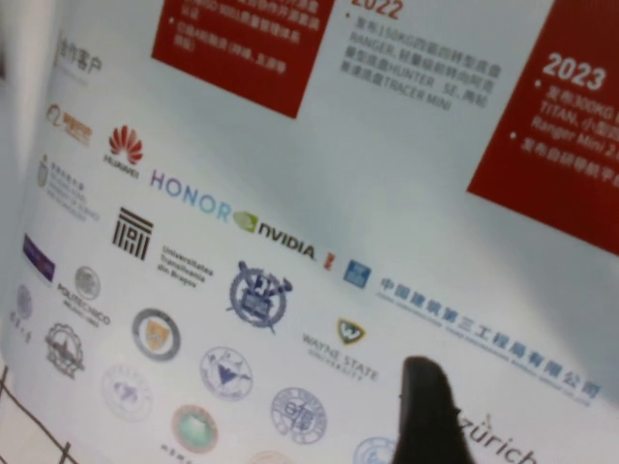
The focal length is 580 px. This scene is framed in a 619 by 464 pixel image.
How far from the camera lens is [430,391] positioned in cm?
9.9

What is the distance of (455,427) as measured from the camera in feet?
0.294

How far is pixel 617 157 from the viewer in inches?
5.32

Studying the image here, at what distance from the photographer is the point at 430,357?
0.161 meters
